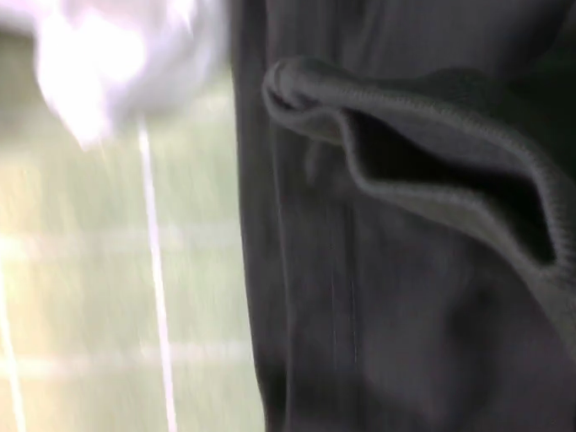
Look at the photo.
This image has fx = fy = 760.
the ribbed sleeve cuff at column 456, row 164 distance from viewpoint (centimetres): 14
lens-to-pixel column 24, row 362 distance (centimetres): 25
pixel column 180, row 203 range from camera (centimetres): 23
Distance (the ribbed sleeve cuff at column 456, row 164, pixel column 352, row 203) (centimetres): 9
depth at pixel column 78, row 113 (centimetres): 21
